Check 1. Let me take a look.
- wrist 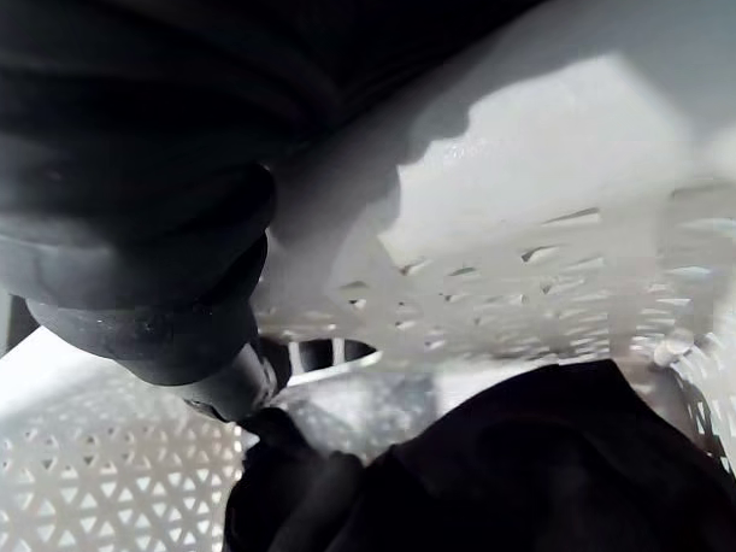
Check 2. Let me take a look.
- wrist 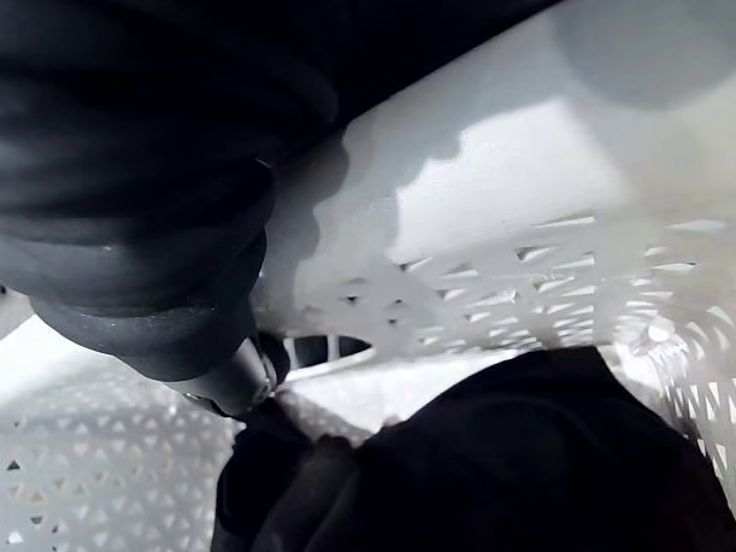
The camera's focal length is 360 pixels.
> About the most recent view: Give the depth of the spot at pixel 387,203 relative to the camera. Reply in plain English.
The distance from the camera to the spot at pixel 387,203 is 2.8 inches.
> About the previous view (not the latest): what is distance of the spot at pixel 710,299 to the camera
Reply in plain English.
Measured from the camera, the spot at pixel 710,299 is 4.8 inches away.
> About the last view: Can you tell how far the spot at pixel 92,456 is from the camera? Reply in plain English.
The spot at pixel 92,456 is at a depth of 7.3 inches.
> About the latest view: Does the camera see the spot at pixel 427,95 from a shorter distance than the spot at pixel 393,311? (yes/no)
Yes
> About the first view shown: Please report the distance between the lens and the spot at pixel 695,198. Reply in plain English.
The spot at pixel 695,198 has a depth from the camera of 2.9 inches.
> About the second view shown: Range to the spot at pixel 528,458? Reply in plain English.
Judging by eye, the spot at pixel 528,458 is 6.9 inches from the camera.
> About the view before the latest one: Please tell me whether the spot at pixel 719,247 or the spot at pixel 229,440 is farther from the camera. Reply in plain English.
In terms of distance to the camera, between the spot at pixel 719,247 and the spot at pixel 229,440 the larger belongs to the spot at pixel 229,440.
